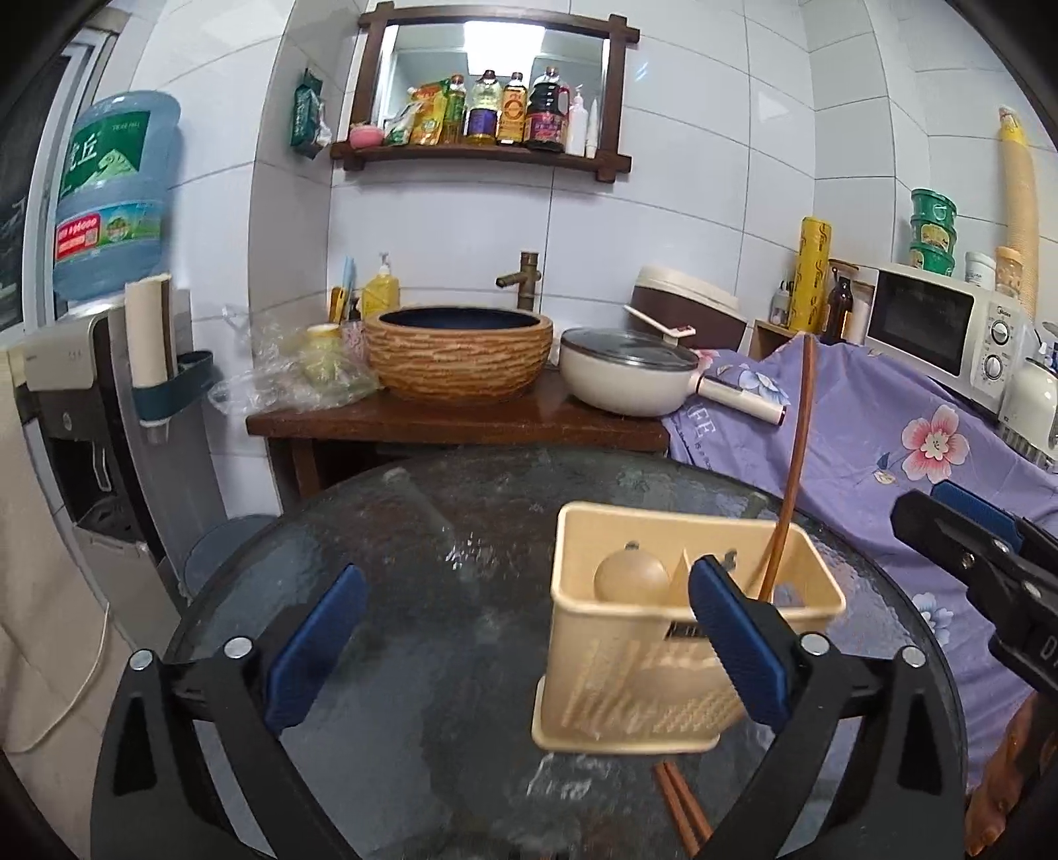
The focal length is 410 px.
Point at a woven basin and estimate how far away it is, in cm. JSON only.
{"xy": [460, 353], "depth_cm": 65.6}
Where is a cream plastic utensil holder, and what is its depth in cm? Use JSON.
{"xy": [667, 667], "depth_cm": 15.8}
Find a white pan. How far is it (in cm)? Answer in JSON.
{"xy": [627, 376], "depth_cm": 68.7}
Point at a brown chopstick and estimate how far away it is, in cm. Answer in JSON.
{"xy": [791, 476], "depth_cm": 19.5}
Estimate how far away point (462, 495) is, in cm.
49.0
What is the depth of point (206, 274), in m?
0.546
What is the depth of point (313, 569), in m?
0.341
